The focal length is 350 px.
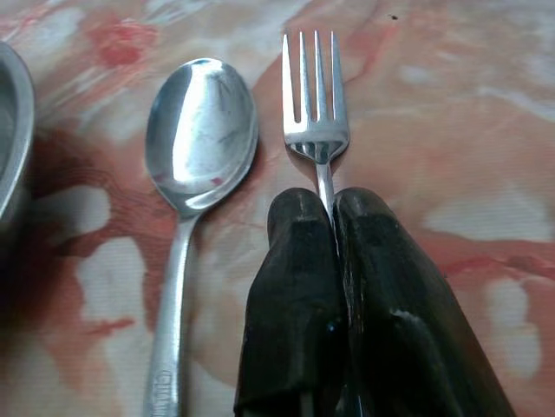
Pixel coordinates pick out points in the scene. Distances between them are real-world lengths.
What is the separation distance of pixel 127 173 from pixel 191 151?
3.2 centimetres

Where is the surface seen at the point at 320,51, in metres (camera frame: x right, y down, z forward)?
(0.018, -0.064, 0.145)

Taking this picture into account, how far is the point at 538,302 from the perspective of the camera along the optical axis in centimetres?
8.4

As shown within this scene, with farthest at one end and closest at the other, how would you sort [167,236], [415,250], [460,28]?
1. [460,28]
2. [167,236]
3. [415,250]

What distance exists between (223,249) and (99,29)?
6.06 inches

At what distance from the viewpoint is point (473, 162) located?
4.26 inches

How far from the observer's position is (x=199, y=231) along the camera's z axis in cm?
10.6

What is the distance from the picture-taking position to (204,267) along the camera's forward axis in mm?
100

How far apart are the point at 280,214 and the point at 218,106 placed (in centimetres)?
4.1

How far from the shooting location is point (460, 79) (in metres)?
0.13

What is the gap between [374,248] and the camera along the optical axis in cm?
7.5

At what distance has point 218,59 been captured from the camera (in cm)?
15.4

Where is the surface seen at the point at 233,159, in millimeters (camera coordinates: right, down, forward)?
(-14, -14, 108)

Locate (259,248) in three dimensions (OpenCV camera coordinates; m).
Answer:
(-0.005, 0.012, 0.101)

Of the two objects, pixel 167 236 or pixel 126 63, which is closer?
pixel 167 236

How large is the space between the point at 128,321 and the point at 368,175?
0.270ft

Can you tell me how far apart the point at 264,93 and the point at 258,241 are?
0.06m

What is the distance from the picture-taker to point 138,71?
15.7cm

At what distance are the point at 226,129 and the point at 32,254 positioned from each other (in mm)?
74

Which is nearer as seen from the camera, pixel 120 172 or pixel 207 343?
pixel 207 343

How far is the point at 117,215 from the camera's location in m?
0.12

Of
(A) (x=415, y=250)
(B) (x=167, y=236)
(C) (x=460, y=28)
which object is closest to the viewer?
(A) (x=415, y=250)

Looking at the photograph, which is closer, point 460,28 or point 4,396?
point 4,396
